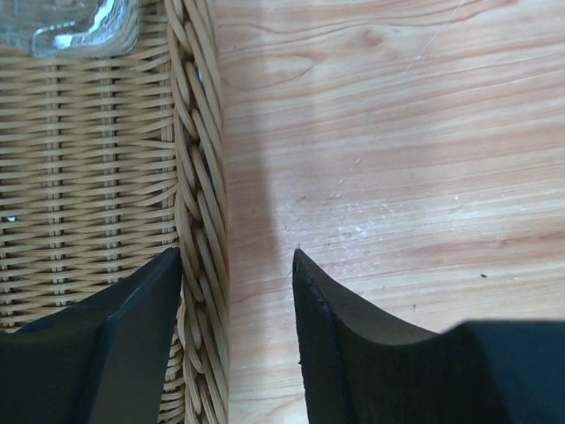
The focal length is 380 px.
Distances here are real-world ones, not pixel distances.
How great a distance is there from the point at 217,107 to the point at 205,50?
1.8 cm

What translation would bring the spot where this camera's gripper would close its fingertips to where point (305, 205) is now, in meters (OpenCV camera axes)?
(0.031, -0.022, 0.049)

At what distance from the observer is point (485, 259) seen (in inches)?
8.40

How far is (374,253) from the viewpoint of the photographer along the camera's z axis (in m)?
0.20

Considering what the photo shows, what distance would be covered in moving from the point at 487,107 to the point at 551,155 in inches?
1.71

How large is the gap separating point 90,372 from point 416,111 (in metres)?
0.19

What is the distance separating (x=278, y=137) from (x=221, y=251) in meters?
0.08

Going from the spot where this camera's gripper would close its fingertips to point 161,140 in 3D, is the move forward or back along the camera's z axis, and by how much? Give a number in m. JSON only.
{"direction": "forward", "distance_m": 0.028}

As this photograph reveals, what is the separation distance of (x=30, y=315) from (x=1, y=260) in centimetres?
3.1

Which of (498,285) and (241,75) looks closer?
(241,75)

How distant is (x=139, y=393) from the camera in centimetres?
8.5

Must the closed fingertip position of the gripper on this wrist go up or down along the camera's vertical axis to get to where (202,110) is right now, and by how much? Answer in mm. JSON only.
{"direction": "up", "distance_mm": 52}

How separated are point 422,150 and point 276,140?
0.246ft

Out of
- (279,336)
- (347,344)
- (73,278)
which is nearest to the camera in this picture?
(347,344)

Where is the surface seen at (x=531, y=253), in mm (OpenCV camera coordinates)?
(134, 23, 216)

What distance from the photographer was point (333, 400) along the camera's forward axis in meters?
0.06

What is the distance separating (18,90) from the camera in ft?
0.54

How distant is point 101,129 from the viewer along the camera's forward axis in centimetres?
17.2

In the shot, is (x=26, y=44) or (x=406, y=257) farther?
(x=406, y=257)

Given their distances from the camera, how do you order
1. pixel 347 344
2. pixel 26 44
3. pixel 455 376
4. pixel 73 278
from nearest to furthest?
pixel 455 376 < pixel 347 344 < pixel 26 44 < pixel 73 278

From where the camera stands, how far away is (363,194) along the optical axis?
20.0 centimetres

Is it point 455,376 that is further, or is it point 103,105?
point 103,105

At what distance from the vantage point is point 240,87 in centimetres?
18.4

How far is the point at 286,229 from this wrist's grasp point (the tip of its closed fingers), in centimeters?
5.5

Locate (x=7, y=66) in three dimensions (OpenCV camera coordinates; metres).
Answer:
(-0.127, -0.067, 0.163)

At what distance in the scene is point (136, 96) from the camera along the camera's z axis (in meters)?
0.17

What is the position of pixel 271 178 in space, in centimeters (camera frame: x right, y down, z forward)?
(-0.6, -1.7, 19.3)
